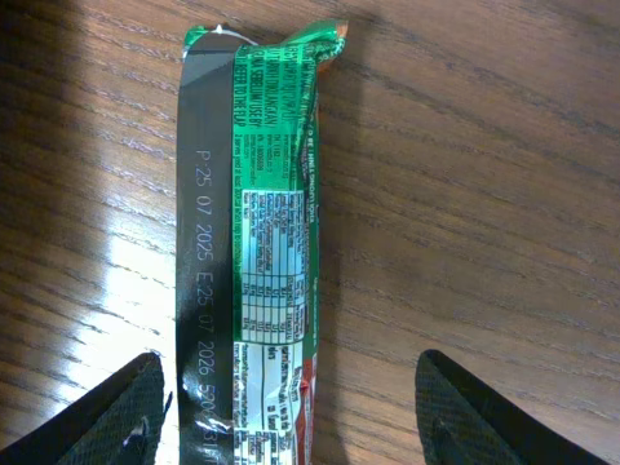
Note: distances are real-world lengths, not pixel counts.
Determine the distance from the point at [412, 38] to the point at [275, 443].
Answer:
Approximately 0.100 m
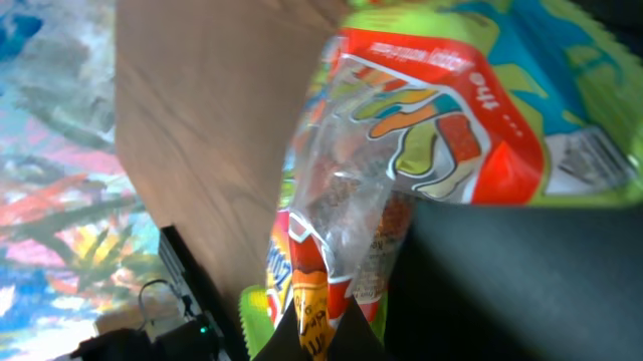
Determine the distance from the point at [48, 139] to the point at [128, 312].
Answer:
Approximately 1.000 m
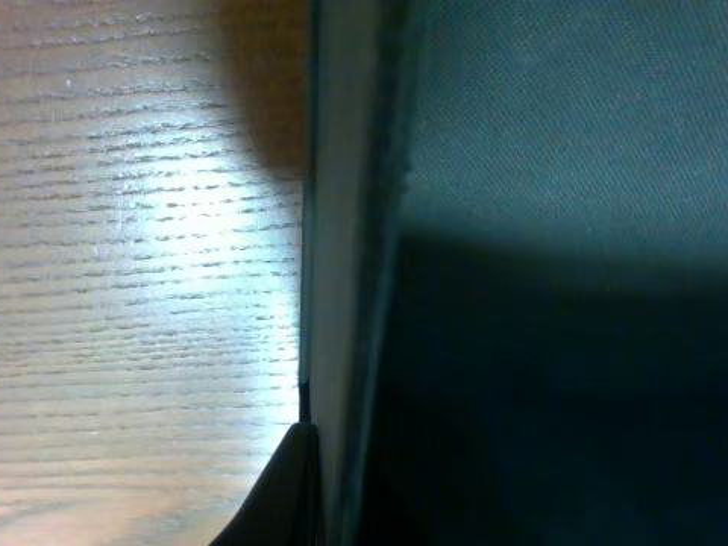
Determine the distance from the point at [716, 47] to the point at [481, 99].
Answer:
Approximately 0.047 m
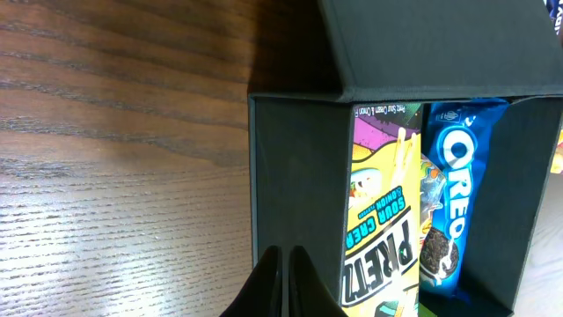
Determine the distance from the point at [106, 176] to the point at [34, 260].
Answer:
Approximately 0.048 m
